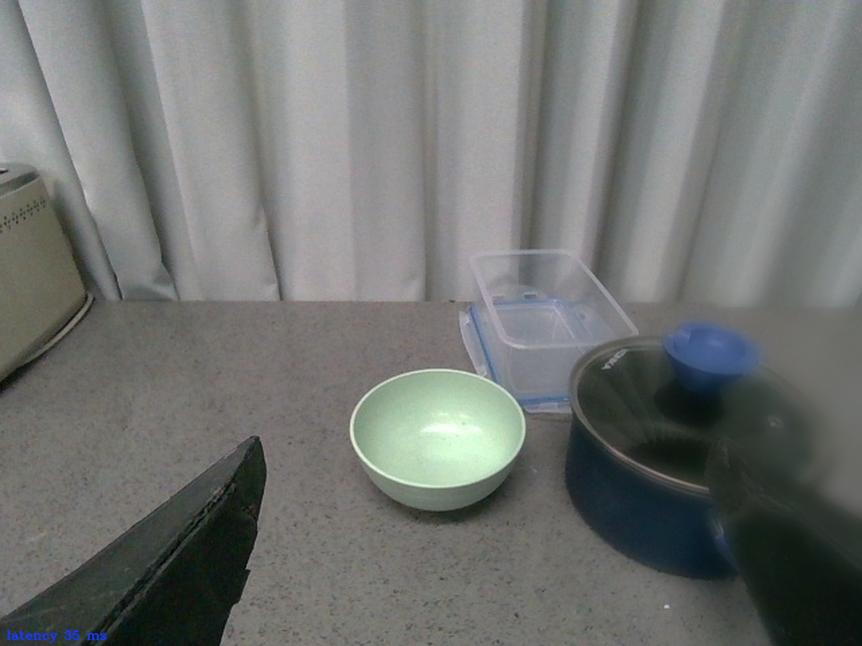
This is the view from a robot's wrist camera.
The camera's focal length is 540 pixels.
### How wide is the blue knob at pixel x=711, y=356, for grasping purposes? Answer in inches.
Roughly 1.8 inches.

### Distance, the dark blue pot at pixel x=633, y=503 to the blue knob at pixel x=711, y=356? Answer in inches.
Roughly 4.1 inches.

